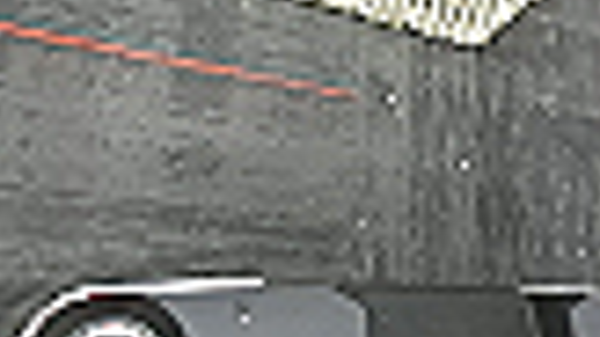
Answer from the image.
The scene depth at the point at x=150, y=245 is 29 in.
The distance from the camera to the point at x=479, y=172 comes out to 35 in.
Of the point at x=54, y=150 and the point at x=259, y=18, the one sitting further away is the point at x=259, y=18.
Given the point at x=515, y=142 and the point at x=32, y=106, the farther one from the lens is the point at x=515, y=142.
The image puts the point at x=120, y=128 at a depth of 30 in.
